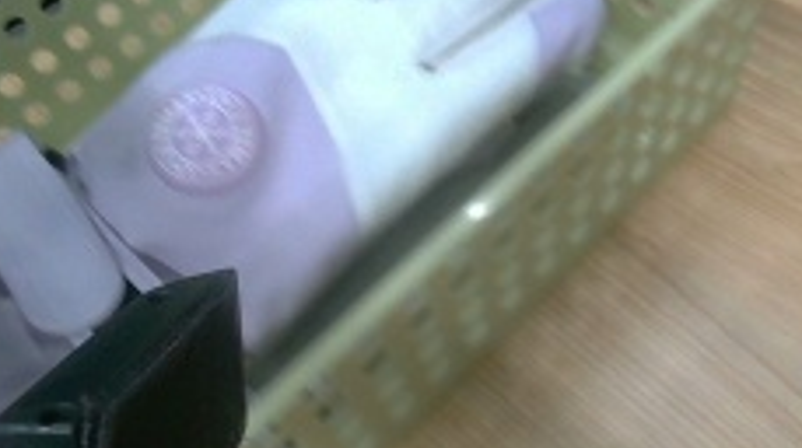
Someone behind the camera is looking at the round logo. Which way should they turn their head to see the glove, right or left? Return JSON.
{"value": "right"}
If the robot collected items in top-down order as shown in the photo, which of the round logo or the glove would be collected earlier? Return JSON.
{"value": "the glove"}
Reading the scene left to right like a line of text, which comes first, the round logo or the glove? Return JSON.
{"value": "the round logo"}
